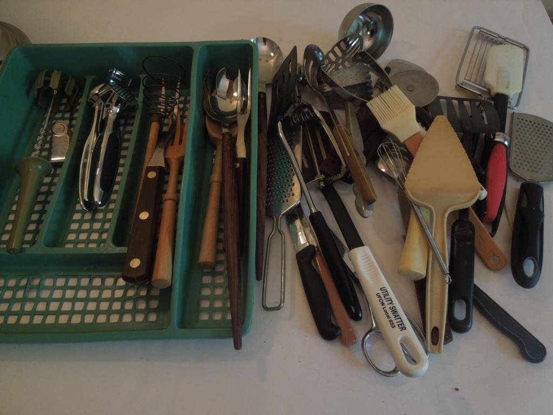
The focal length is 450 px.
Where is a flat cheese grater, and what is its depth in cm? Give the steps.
Location: (280, 198)
Opposite edges: (270, 309), (288, 116)
Size in the image = √((288 - 270)² + (309 - 116)²) = 194 px
True size ≈ 21.8 cm
Depth = focal length × true size / size in the image = 450 × 21.8 / 194 = 50.6 cm
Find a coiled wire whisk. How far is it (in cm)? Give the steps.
Location: (400, 177)
Opposite edges: (384, 141), (450, 283)
Size in the image = √((450 - 384)² + (283 - 141)²) = 157 px
True size ≈ 17.8 cm
Depth = focal length × true size / size in the image = 450 × 17.8 / 157 = 51.0 cm
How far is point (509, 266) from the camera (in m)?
0.476
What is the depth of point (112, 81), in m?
0.543
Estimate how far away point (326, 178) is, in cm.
50.5
